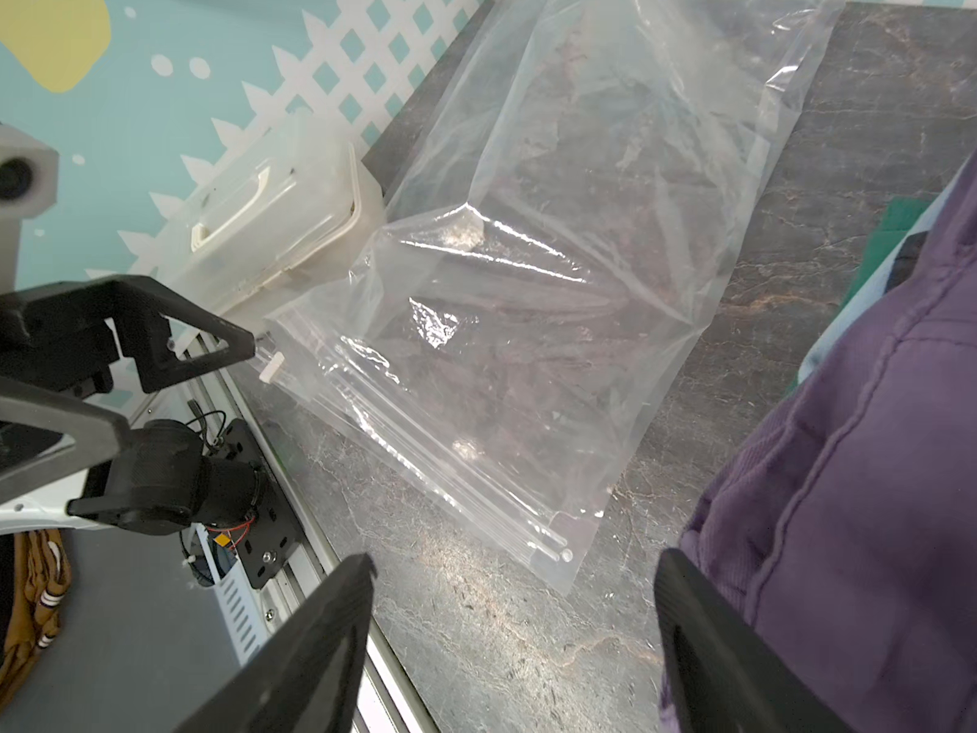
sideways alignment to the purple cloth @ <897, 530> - Right: 5 inches.
